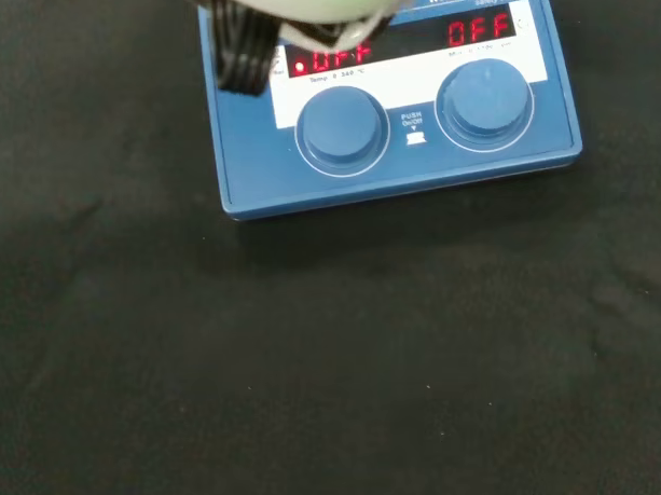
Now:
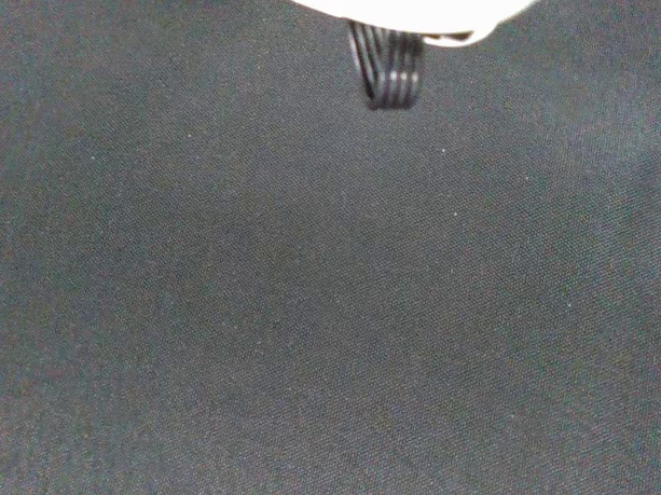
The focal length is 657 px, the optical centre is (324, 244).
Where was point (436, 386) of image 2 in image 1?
out of view
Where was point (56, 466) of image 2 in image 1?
out of view
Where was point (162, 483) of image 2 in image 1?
out of view
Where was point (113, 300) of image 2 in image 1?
out of view
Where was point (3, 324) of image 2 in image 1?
out of view
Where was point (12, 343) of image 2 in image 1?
out of view
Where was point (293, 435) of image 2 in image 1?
out of view
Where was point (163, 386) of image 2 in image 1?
out of view
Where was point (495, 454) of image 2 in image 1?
out of view
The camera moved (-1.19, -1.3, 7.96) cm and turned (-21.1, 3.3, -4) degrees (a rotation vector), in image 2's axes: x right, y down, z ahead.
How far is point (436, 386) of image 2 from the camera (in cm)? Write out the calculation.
Same point in image 1: out of view, so can't triangulate
Depth by eye ≈ 18.2 cm
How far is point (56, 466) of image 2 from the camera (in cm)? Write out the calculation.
Same point in image 1: out of view, so can't triangulate
Depth by eye ≈ 18.0 cm
